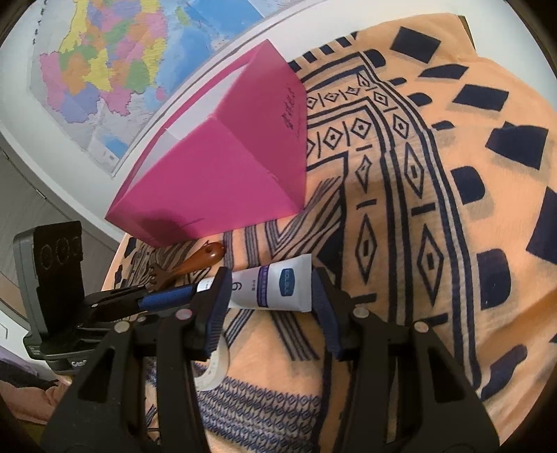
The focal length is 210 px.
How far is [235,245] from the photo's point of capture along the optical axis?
20.8cm

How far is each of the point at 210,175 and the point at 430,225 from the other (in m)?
0.154

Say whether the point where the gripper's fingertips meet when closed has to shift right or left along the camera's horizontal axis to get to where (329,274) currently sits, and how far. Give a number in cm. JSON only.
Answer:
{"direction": "right", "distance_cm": 3.7}

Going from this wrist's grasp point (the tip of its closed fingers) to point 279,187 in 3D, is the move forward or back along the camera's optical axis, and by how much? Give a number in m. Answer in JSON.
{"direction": "forward", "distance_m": 0.027}

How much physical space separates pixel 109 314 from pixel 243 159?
18.3 cm

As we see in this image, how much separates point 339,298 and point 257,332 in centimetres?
7.9

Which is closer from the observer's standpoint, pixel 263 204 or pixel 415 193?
pixel 415 193

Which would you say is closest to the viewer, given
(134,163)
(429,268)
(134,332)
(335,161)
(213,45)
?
(134,332)

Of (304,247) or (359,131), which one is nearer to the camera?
(304,247)

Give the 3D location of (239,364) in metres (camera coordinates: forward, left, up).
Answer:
(0.128, 0.022, -0.104)

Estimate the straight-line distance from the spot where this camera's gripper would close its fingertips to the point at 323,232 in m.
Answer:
0.052

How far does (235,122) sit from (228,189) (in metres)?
0.058

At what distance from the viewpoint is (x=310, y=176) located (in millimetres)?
196

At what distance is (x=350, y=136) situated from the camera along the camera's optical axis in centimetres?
19.4

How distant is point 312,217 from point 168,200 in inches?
5.30

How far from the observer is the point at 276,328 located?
0.428 ft

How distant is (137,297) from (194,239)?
0.115 m

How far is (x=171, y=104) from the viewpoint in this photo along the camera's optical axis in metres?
0.395

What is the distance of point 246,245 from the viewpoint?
19.7cm

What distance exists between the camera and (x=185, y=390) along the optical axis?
4.2 cm

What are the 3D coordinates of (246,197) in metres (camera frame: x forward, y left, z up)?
(0.172, 0.019, 0.017)

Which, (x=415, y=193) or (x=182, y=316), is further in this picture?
(x=415, y=193)

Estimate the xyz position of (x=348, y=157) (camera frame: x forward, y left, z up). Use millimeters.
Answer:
(178, -71, 55)

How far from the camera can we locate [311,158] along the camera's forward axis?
210 millimetres

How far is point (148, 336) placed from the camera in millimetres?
63

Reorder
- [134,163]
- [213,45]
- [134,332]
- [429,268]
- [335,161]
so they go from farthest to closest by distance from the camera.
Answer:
[134,163] → [213,45] → [335,161] → [429,268] → [134,332]

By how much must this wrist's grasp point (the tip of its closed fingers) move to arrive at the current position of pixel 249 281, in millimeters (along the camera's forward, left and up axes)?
(10, 15, -5)
